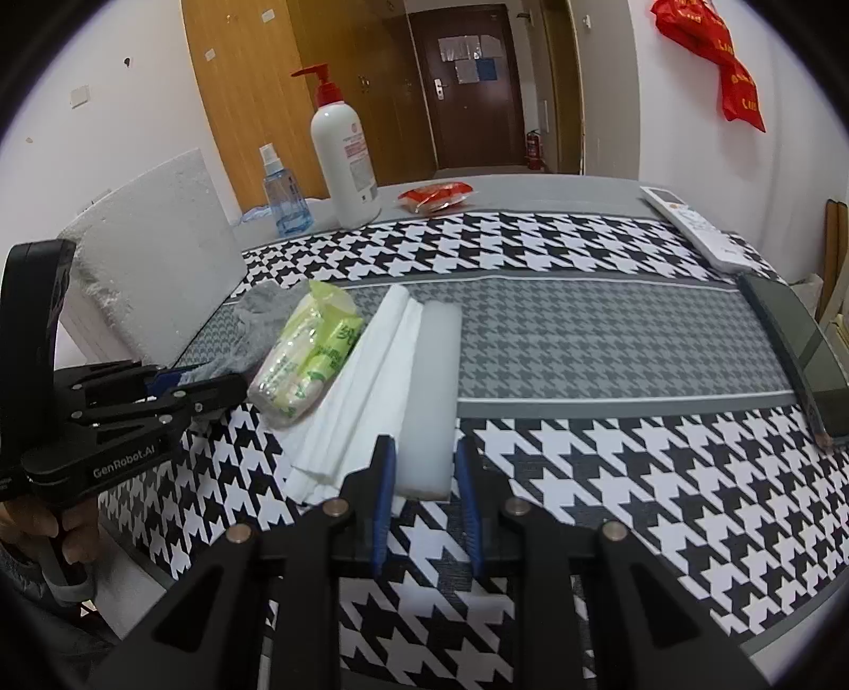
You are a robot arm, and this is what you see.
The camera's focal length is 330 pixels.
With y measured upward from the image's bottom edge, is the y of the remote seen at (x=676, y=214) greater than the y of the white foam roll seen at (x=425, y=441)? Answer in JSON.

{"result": "yes"}

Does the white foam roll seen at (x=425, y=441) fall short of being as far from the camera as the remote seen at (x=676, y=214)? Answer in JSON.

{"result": "yes"}

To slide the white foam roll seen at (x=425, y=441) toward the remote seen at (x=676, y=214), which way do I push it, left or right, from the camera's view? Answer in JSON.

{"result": "right"}

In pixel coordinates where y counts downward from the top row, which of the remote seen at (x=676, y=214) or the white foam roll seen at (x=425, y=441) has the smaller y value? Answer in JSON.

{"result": "the remote"}

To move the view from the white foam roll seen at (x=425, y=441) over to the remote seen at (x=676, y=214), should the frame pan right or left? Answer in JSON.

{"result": "right"}

